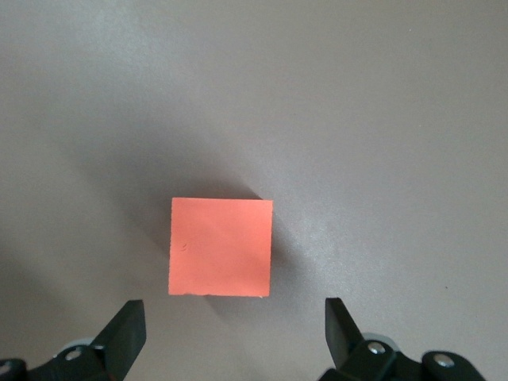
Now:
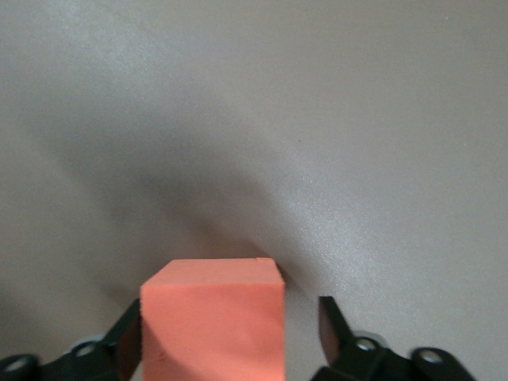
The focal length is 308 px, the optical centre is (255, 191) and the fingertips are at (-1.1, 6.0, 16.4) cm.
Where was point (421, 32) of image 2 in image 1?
[391, 39]
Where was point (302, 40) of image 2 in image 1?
[300, 38]
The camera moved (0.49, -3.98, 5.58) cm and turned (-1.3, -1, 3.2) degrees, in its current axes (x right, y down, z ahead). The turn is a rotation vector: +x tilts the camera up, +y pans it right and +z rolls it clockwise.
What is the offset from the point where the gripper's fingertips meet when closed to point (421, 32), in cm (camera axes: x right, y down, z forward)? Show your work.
In image 1: (391, 39)
Lens distortion: small
With the camera's turn undone = (391, 39) rotated by (1.3, 1, -3.2) degrees = (390, 21)
Disparity in x = 390 - 421 = -31 px
Pixels from centre = 390 - 255 = 135 px
Depth = (focal length * move right - pixels from centre * move ahead) / disparity = (308 * 0.49 - 135 * 5.58) / (-31) = (150.92 - 753.3) / (-31) = -602.38 / (-31) = 19.4 cm
Right of the camera: about 10.6 cm
Down from the camera: about -10.1 cm
Offset = (right, down, depth) - fingertips = (10.6, -10.1, 19.4) - (-1.1, 6.0, 16.4) = (11.7, -16.1, 3.0) cm
If I closed now, would that point be between the fingertips? no
